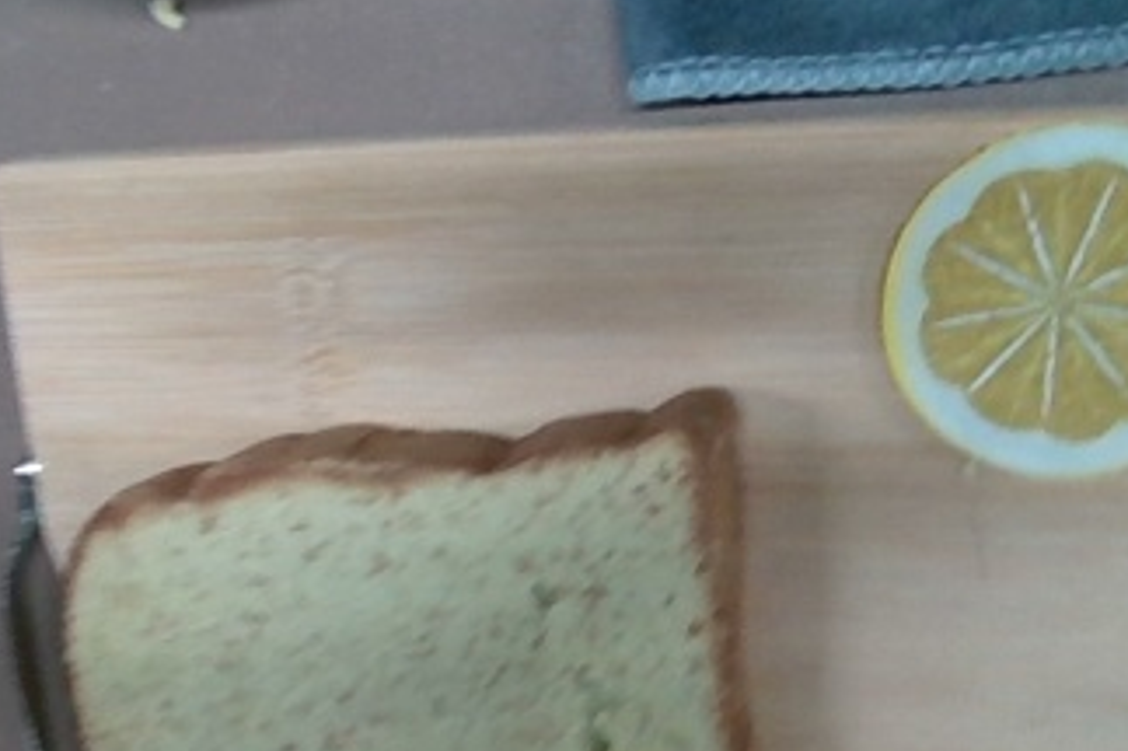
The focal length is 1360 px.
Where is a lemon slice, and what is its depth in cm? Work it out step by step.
Pixel: (1077, 281)
Opposite edges: (1075, 124), (1075, 473)
Size in the image = 473 - 124 = 349 px
Physical size ≈ 5.8 cm
Distance = focal length × physical size / size in the image = 1360 × 5.8 / 349 = 22.6 cm
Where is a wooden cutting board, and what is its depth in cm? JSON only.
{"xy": [1014, 675], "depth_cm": 25.0}
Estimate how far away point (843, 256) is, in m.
0.234
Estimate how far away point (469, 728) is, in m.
0.268
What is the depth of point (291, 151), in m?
0.255
